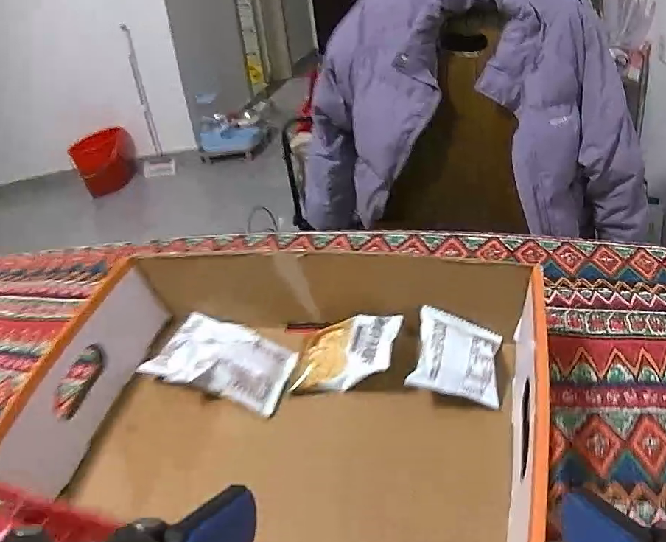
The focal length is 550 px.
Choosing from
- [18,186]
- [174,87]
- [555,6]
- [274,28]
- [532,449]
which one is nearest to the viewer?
[532,449]

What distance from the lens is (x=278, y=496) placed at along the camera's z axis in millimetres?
311

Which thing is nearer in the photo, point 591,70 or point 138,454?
point 138,454

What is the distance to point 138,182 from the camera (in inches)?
110.46

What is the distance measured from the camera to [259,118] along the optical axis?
289.7 cm

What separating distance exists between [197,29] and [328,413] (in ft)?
9.313

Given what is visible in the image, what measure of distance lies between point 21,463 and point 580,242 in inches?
19.71

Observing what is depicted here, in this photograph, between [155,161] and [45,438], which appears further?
[155,161]

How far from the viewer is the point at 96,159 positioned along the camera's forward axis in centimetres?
268.9

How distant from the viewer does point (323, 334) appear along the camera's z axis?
401 mm

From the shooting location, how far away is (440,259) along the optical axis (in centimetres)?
37.1

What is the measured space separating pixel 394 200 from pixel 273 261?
794 mm

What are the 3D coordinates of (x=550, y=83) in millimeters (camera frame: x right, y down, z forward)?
(380, -356, 908)

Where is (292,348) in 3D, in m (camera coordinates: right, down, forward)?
(-0.031, 0.059, 0.417)

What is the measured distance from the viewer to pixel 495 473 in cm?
29.8

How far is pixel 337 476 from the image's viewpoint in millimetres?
316

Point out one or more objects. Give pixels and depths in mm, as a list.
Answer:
- white packet (457, 357): 342 mm
- box (299, 467): 327 mm

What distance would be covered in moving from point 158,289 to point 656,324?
1.355 ft
